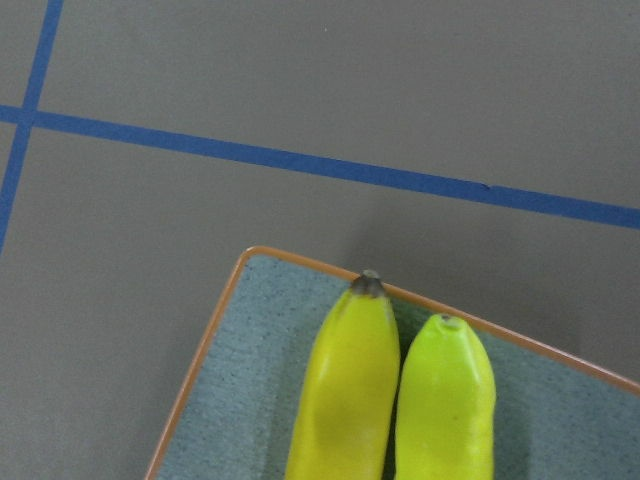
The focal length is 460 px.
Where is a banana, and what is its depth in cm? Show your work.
Pixel: (343, 420)
Opposite edges: (306, 371), (396, 387)
Span in the image = √((396 - 306)² + (387 - 371)²) = 91 px
Real span ≈ 3.5 cm
Depth = focal length · real span / span in the image = 460 · 3.5 / 91 = 17.7 cm
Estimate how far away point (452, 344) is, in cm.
17.0
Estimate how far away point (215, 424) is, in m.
0.200
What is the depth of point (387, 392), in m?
0.176
